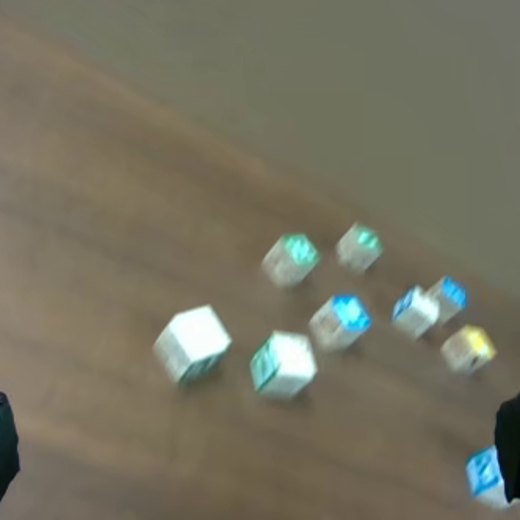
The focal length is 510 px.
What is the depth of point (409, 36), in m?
0.488
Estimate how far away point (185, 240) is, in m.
0.415
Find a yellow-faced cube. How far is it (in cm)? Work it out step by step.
Location: (469, 348)
Endpoints: (447, 363), (487, 337)
Size in pixels = √((487 - 447)² + (363 - 337)²) = 48 px
Physical size ≈ 4.8 cm
Depth = focal length · physical size / size in pixels = 510 · 4.8 / 48 = 51.0 cm
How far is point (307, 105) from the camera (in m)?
0.538
